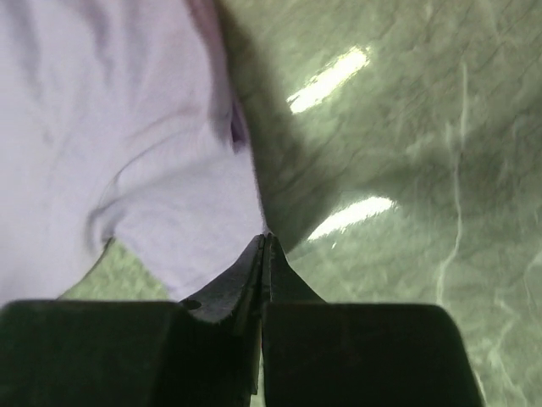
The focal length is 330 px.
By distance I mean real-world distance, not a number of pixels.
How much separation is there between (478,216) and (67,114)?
0.959ft

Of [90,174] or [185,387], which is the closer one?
[185,387]

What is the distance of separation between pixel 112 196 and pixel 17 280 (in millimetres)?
408

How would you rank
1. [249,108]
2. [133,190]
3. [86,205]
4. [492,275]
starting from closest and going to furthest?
[492,275]
[249,108]
[133,190]
[86,205]

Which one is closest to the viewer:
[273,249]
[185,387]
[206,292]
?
[185,387]

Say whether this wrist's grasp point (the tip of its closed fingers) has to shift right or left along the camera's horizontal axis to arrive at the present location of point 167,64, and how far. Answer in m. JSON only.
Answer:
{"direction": "left", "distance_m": 0.057}

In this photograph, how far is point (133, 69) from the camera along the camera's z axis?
205 mm

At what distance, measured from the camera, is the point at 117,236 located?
30.3 cm

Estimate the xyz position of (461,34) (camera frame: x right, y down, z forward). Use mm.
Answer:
(65, -59, 117)

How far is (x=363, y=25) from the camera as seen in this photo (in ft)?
0.430

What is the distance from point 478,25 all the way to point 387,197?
0.245 ft

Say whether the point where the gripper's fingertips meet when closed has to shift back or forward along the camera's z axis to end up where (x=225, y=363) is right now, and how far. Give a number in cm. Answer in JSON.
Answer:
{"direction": "back", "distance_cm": 9.3}

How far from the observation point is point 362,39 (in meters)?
0.133

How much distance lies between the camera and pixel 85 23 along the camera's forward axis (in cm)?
20.9

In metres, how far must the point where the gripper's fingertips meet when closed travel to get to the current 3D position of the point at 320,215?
0.043

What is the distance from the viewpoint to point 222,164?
0.642 ft

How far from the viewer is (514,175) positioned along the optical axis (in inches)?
4.97

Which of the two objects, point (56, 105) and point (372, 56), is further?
point (56, 105)

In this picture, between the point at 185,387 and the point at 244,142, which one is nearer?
the point at 185,387

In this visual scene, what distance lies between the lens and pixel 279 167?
7.11 inches

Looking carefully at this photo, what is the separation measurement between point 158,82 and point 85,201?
165 millimetres

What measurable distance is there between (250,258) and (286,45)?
98 mm

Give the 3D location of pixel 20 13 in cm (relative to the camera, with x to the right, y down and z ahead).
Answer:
(-18.7, -13.6, 24.0)

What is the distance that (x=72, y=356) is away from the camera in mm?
31

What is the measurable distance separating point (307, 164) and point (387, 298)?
0.085 metres

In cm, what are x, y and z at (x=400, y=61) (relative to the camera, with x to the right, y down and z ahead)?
(4.8, -5.5, 13.0)

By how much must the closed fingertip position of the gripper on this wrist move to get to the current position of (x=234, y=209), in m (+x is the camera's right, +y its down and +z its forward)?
(-0.022, -0.014, 0.060)
